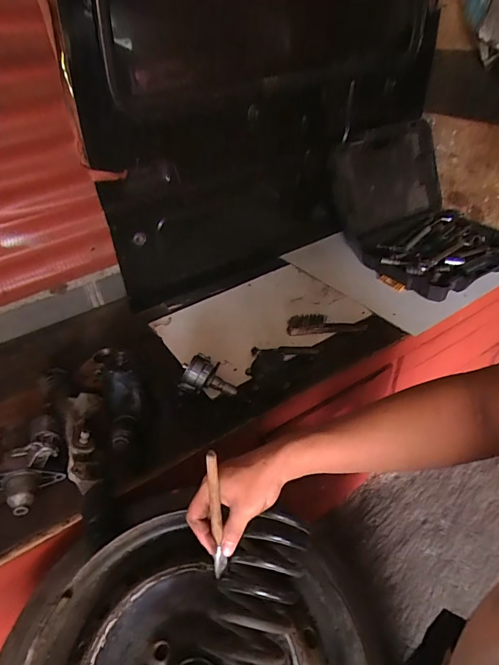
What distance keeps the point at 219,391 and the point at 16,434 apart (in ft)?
1.33

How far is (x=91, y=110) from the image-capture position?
2.998 ft

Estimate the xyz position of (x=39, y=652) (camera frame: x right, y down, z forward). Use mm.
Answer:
(-241, 367, 463)

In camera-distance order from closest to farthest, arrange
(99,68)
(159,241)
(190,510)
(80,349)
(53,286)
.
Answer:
(190,510) → (99,68) → (80,349) → (53,286) → (159,241)

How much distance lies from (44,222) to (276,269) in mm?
686

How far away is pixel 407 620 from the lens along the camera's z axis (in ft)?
3.64

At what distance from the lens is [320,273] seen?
4.265 ft

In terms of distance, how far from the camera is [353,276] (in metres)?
1.27

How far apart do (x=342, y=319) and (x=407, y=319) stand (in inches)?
6.99

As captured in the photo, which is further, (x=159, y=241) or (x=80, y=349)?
(x=159, y=241)

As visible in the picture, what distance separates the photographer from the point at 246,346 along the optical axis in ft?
3.39

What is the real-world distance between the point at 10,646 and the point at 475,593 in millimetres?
1169

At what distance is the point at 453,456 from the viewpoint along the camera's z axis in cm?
39.2

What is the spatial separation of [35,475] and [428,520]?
3.918 feet

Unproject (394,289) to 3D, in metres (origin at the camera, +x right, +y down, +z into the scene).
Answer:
(0.424, -0.127, 1.184)

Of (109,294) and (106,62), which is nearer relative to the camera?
(106,62)

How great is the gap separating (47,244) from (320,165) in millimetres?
805

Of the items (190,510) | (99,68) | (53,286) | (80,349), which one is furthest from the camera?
(53,286)

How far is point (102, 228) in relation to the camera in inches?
39.63

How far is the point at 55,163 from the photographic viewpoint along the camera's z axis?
2.931 ft

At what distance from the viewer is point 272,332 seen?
1.06 metres

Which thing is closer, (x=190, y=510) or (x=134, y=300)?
(x=190, y=510)

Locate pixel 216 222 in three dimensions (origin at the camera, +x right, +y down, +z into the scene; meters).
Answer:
(-0.099, -0.332, 1.215)
